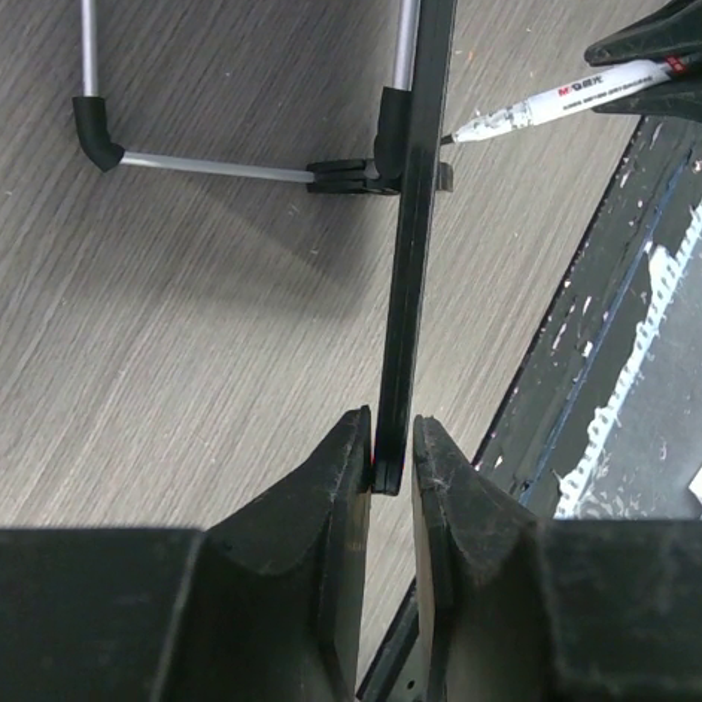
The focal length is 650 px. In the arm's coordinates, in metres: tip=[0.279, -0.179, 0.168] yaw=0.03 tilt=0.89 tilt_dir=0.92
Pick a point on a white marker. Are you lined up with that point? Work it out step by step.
White marker: at (625, 79)
Where the gripper would land, going straight down: (164, 326)
Error right in the image ≈ 0.119 m
Error up in the image ≈ 0.091 m
Image right, in the arm's axes = (cos(yaw), sin(yaw)) = (cos(0.03), sin(0.03)) = (1.000, 0.030)
Image up, in the arm's axes = (-sin(yaw), cos(yaw)) = (-0.030, 1.000)
Move = error right * image right + error up * image up = 0.119 * (1.000, 0.030) + 0.091 * (-0.030, 1.000) = (0.116, 0.095) m
Target = tip + move = (0.279, -0.179) + (0.116, 0.095) = (0.395, -0.084) m
Distance to move = sqrt(0.116^2 + 0.095^2) = 0.150 m
Lined up (within 0.02 m)? 0.150 >= 0.02, so no
